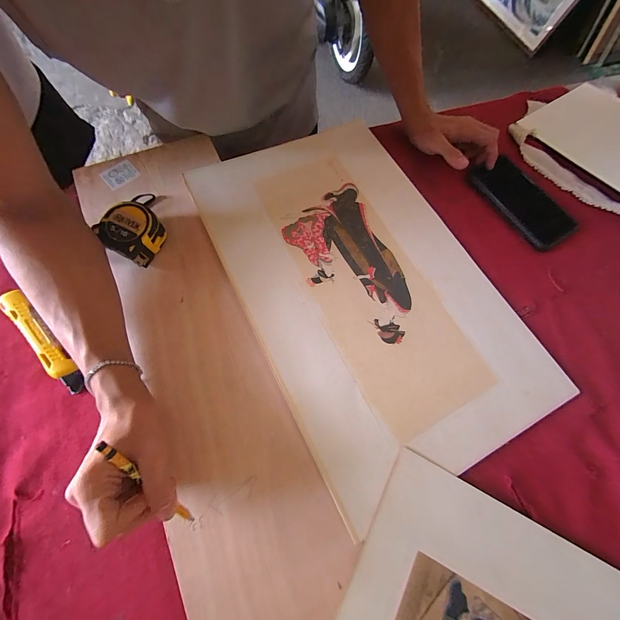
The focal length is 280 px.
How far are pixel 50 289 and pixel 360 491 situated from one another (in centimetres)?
35.9

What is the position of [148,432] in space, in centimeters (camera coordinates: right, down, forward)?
(-14.3, 10.8, 24.7)

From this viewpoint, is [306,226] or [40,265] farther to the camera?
[306,226]

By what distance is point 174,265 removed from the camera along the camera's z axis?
14.11 inches

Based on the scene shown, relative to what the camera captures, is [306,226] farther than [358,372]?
Yes

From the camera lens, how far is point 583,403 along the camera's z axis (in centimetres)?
32.2

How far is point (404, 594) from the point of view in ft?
0.841

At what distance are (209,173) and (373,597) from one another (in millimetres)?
527

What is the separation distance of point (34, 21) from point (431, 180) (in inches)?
17.04

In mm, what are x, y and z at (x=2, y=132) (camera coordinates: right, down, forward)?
(-229, -132, 207)

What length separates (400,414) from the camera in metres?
0.308

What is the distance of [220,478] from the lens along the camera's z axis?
0.929ft

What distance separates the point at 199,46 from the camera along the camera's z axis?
0.227 m

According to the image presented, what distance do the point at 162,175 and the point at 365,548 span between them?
51.8 cm

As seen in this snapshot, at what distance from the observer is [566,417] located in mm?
320

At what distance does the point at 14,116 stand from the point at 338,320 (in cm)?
33.2

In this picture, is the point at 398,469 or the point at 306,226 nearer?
the point at 398,469

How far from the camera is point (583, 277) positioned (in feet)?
1.266

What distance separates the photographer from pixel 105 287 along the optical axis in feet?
0.979

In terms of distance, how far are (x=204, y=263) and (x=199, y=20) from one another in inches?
8.82

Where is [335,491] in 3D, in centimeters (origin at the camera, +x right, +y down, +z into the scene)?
(2.6, 18.2, 28.0)
